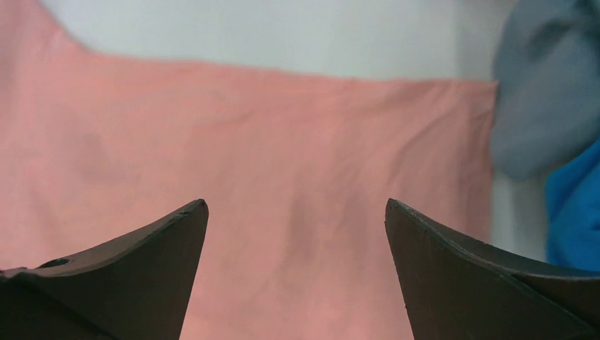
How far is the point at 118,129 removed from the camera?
290 millimetres

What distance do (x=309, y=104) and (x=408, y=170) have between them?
0.113m

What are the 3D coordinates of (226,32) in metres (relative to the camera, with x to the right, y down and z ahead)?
(-0.078, -0.149, 0.327)

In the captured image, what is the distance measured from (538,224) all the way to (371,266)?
156 mm

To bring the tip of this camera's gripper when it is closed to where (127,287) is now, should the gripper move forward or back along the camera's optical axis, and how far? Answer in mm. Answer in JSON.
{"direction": "back", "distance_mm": 69}

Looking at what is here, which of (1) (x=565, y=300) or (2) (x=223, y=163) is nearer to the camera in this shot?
(1) (x=565, y=300)

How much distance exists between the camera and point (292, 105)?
30.1 cm

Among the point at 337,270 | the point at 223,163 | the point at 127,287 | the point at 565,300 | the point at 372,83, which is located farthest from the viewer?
the point at 372,83

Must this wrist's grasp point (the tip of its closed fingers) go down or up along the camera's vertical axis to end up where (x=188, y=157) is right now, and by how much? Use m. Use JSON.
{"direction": "up", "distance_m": 0.030}

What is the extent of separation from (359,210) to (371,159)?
0.049 metres

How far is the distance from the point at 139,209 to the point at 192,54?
166 mm

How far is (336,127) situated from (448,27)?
0.178 metres

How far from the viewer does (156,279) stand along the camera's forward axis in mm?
97

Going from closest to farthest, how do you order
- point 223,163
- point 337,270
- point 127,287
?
1. point 127,287
2. point 337,270
3. point 223,163

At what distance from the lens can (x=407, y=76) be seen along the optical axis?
0.314 metres

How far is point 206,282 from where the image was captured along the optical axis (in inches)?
9.82

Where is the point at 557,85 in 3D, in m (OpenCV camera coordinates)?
(0.165, -0.055, 0.192)

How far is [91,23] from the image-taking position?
32.8 cm

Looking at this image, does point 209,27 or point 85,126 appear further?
point 209,27

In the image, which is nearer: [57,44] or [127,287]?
[127,287]

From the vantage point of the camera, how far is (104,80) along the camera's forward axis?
0.306m

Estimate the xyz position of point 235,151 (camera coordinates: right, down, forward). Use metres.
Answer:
(-0.059, -0.018, 0.285)

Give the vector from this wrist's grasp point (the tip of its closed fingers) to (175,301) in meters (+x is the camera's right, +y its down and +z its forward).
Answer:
(-0.044, 0.031, -0.038)

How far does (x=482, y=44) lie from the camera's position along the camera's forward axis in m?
0.328

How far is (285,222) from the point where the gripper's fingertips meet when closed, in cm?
12.0

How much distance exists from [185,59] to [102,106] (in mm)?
93

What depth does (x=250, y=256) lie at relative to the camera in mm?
257
